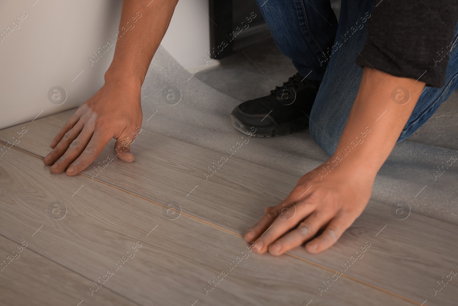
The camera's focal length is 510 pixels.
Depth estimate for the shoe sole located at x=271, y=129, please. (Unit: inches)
approx. 40.5in

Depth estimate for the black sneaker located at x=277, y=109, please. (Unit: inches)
approx. 40.8in

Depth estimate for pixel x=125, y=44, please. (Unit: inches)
approx. 36.7in

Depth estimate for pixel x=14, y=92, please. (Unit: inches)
approx. 38.6in

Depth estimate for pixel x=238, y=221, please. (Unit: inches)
approx. 29.6in

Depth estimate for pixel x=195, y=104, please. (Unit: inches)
approx. 46.5in

